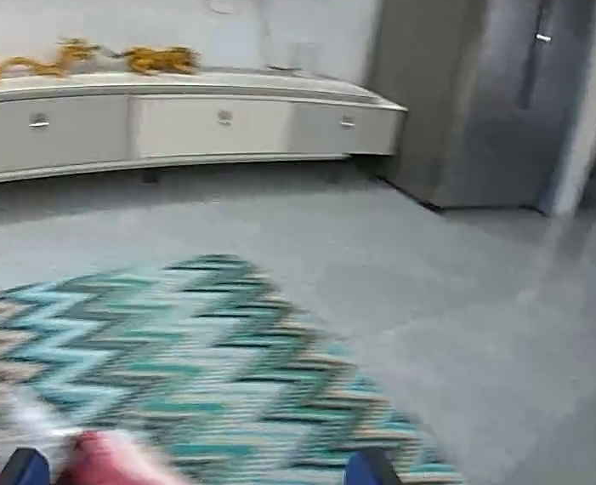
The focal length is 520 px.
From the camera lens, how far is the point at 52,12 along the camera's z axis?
1.505 m

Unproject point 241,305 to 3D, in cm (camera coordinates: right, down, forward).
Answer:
(-5.0, 5.6, 46.3)

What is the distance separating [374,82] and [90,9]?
131.9 cm

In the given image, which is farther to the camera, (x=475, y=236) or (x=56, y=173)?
(x=475, y=236)

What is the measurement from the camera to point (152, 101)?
1614 millimetres

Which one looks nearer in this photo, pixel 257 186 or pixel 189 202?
pixel 189 202

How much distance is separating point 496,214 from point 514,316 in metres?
0.951

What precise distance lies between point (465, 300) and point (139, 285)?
4.315ft

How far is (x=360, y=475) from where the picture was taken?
101 mm

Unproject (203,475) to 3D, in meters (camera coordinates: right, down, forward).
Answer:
(-0.055, 0.142, 0.293)

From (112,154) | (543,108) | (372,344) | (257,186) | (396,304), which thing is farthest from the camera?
(543,108)

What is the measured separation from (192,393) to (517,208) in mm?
2564

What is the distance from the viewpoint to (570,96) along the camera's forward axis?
239.8cm

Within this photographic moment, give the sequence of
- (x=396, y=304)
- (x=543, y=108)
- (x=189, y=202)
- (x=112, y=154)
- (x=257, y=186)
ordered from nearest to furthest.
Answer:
1. (x=396, y=304)
2. (x=112, y=154)
3. (x=189, y=202)
4. (x=257, y=186)
5. (x=543, y=108)

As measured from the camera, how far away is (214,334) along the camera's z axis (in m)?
0.418

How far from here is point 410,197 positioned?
2.296m

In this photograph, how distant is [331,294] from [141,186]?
2.744 ft

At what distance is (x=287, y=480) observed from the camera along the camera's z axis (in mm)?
303

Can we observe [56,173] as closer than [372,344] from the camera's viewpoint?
No

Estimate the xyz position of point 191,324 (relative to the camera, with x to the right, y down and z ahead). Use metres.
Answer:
(-0.088, 0.068, 0.425)

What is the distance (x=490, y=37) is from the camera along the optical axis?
189.2 cm

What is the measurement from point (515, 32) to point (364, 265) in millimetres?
1254

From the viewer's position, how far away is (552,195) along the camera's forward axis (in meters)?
2.644
